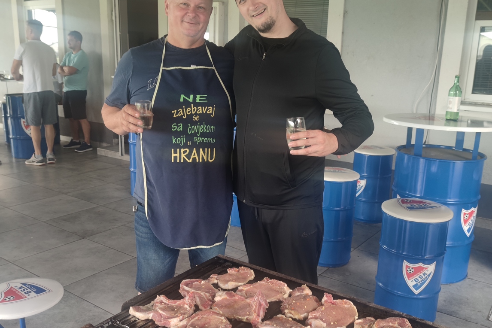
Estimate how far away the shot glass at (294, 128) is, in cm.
140.0
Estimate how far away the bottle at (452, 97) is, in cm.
305.0
